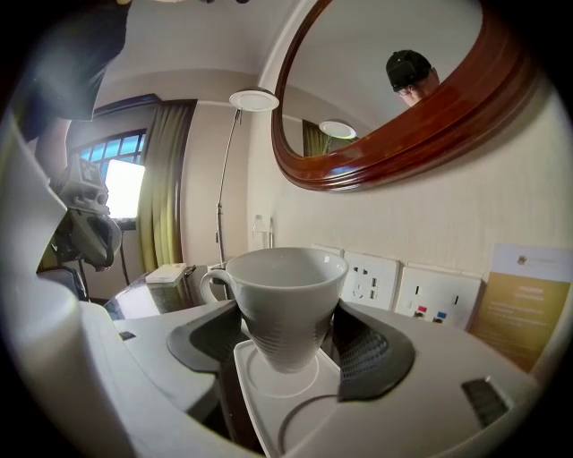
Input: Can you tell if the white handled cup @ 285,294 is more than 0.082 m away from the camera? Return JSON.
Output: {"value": false}
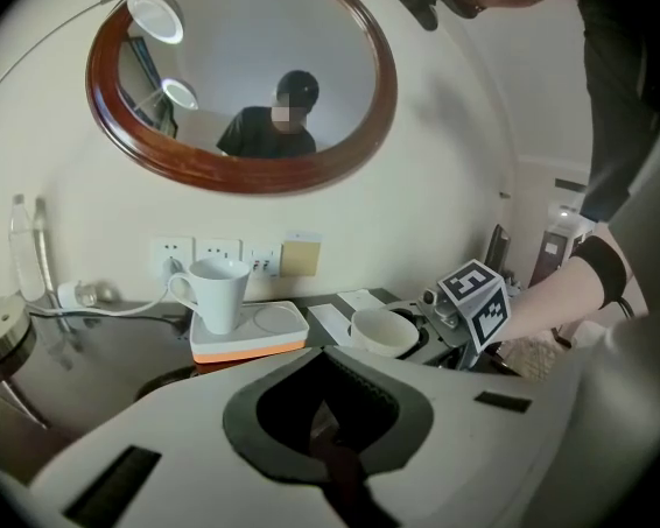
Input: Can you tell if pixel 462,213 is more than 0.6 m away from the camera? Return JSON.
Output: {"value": true}
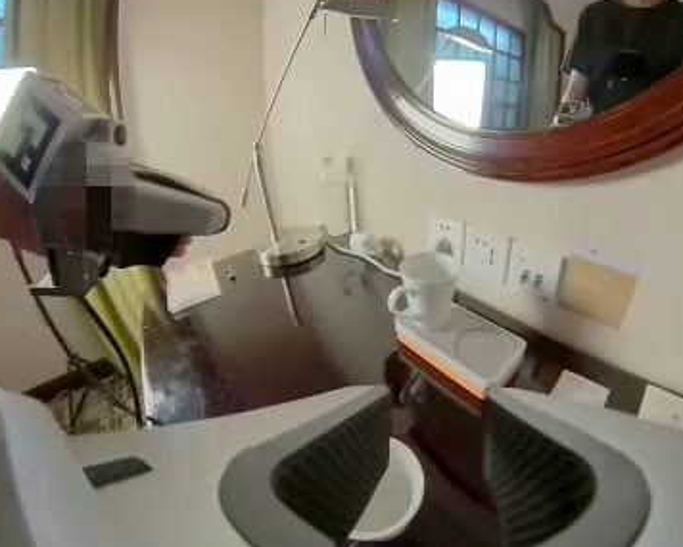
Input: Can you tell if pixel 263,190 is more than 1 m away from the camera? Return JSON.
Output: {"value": false}
